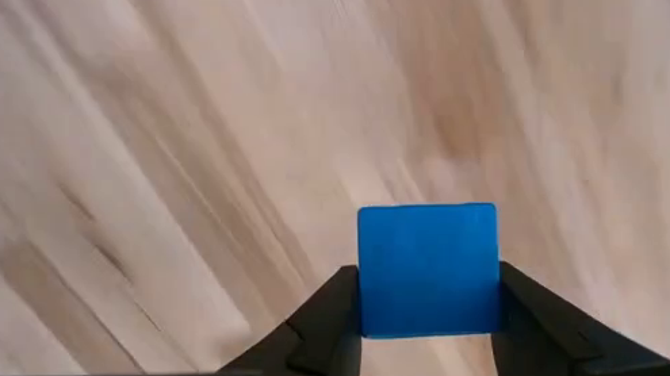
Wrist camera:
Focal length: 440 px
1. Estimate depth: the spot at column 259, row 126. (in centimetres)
about 18.8 centimeters
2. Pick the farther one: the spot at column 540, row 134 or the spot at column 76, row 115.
the spot at column 76, row 115
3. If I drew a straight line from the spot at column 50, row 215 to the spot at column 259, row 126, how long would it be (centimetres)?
about 13.1 centimeters
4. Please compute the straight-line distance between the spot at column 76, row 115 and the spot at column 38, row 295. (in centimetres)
about 12.4 centimeters
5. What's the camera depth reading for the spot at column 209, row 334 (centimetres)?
about 24.7 centimeters
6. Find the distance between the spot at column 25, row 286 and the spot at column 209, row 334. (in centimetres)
about 11.2 centimeters
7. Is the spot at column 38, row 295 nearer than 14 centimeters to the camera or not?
no
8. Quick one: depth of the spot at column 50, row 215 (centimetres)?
about 23.8 centimeters
